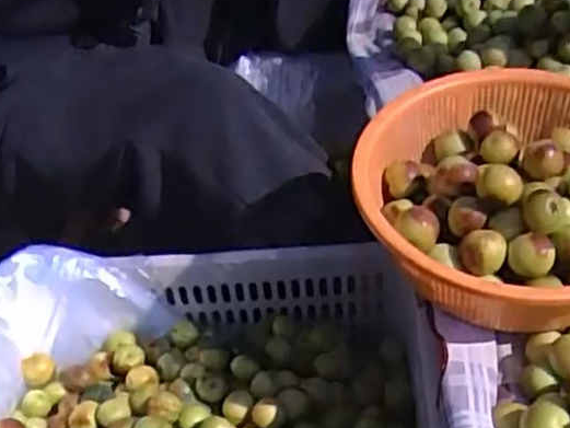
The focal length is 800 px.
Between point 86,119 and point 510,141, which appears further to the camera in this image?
point 86,119

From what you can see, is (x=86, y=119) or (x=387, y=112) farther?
(x=86, y=119)

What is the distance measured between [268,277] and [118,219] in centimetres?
49.0

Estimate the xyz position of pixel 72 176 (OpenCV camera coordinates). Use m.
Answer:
(-0.276, -0.047, 1.069)

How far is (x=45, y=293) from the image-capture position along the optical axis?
36.93 inches

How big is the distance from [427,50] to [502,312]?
510mm

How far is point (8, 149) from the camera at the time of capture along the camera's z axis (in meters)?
1.086

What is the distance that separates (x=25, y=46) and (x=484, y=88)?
2.141ft

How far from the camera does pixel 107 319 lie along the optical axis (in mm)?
955

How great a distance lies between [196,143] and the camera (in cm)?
93.4

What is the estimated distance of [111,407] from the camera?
83.3 centimetres

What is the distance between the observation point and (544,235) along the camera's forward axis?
0.583 metres

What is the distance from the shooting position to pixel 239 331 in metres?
0.960

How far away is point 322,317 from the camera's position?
0.966 m

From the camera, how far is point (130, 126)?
0.966 meters

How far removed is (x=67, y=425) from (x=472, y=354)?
17.87 inches

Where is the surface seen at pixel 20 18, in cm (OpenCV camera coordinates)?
(-35.0, -25.9, 110.2)

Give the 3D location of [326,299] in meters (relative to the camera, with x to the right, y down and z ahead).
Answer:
(0.049, 0.100, 0.933)

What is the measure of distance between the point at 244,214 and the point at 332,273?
0.123m

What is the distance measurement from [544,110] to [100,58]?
1.984 feet
